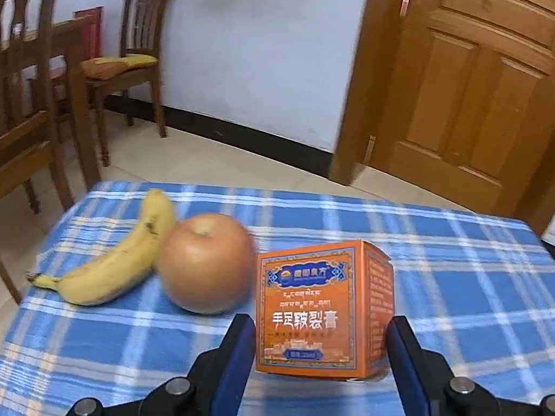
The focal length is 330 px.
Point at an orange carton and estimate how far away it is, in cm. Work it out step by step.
Pixel: (327, 298)
Edges: (324, 245), (325, 377)
Size in pixels = sqrt((325 - 324)**2 + (377 - 245)**2) = 132 px
Actual size ~ 4.4 cm
Depth = focal length * actual size / size in pixels = 330 * 4.4 / 132 = 11.0 cm
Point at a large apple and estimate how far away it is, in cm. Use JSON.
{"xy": [204, 264], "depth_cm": 19.0}
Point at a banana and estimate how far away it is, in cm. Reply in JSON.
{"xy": [108, 276], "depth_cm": 19.7}
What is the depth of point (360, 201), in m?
0.37
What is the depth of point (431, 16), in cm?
110.7
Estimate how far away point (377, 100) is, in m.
1.32
